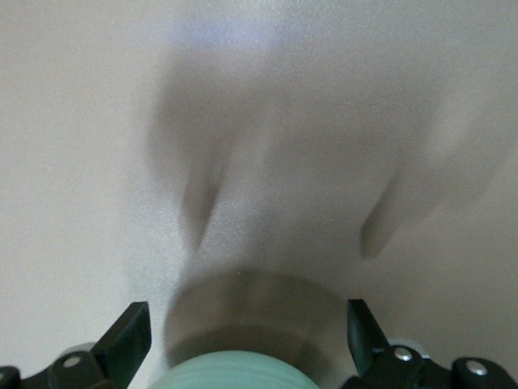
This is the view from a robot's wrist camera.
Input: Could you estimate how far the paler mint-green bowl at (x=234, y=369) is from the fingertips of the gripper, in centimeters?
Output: 3.4
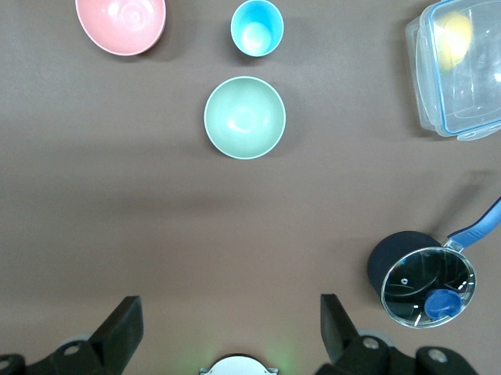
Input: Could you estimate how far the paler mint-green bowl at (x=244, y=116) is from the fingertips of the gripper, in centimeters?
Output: 42.5
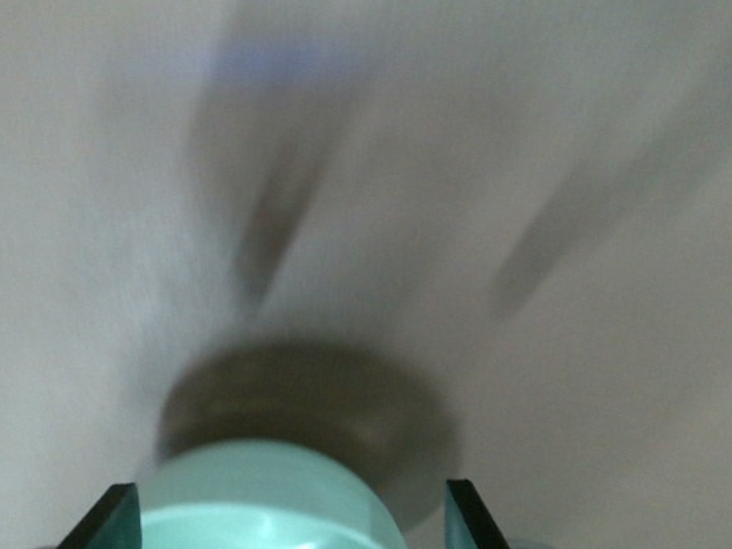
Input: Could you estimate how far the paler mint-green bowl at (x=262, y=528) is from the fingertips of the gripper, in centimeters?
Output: 8.3
